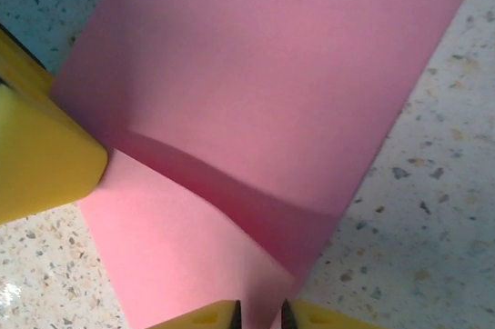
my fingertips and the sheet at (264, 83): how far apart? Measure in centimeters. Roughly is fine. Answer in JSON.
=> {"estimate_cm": 7}
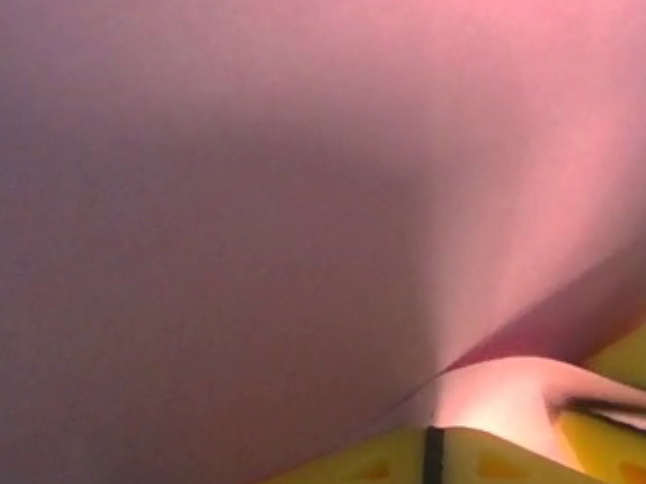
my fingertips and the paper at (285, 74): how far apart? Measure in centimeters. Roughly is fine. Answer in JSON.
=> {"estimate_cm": 6}
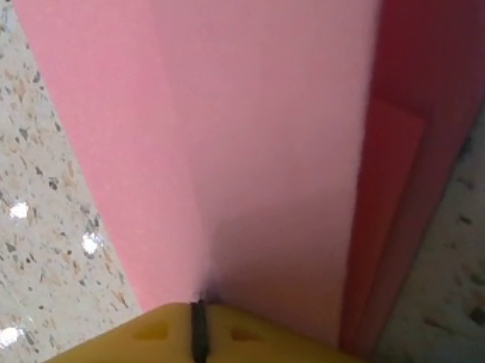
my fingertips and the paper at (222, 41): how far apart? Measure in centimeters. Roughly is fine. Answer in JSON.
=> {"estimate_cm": 5}
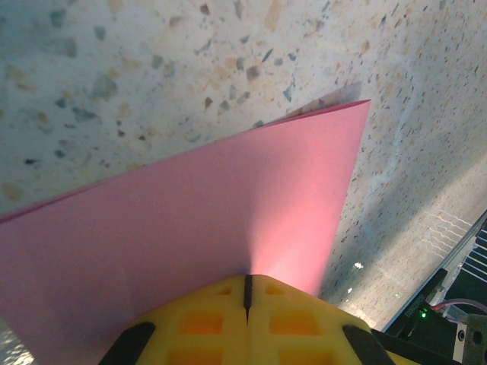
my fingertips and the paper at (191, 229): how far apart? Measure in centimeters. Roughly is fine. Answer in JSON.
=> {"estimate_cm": 4}
